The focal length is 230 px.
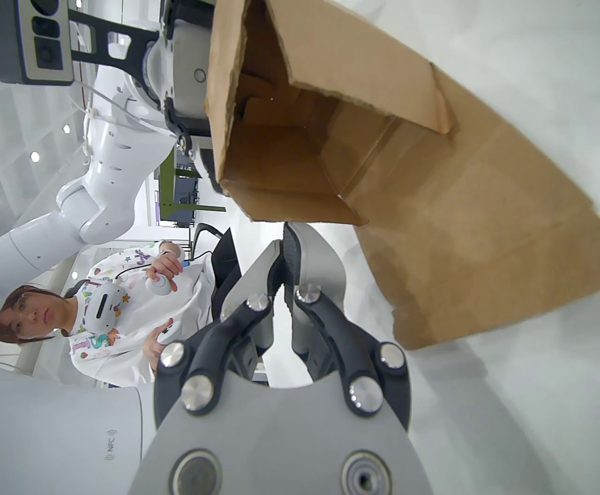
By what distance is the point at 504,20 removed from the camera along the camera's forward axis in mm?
65

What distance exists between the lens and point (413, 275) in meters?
0.102

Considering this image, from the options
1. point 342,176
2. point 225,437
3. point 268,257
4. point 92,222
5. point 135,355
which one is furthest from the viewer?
point 135,355

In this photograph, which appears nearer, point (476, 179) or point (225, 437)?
point (225, 437)

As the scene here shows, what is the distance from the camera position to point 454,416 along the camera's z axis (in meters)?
0.082

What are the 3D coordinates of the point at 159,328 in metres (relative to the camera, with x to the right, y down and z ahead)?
(-0.422, 0.292, 0.669)

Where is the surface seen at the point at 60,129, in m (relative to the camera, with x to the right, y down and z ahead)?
(-5.355, -2.385, 4.635)

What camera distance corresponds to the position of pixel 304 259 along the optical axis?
9.5 cm

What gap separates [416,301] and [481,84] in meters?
0.089

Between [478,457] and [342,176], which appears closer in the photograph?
[478,457]

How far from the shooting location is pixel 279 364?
25.9 centimetres

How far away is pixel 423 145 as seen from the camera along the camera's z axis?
9.6 centimetres

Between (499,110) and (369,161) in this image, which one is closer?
(499,110)

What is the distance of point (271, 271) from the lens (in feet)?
0.336

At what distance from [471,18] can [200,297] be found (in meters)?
0.852

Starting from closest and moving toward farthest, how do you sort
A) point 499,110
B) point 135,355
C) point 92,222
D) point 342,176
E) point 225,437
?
point 225,437 < point 499,110 < point 342,176 < point 92,222 < point 135,355

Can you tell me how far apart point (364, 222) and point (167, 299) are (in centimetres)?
81.2

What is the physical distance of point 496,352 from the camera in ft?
0.230

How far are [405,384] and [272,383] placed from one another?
0.901 ft

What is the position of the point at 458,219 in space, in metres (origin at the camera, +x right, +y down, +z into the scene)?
(0.063, -0.006, 0.083)

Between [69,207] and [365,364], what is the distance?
540 millimetres

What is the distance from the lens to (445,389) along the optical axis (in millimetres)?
86

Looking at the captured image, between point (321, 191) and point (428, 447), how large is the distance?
0.141 m
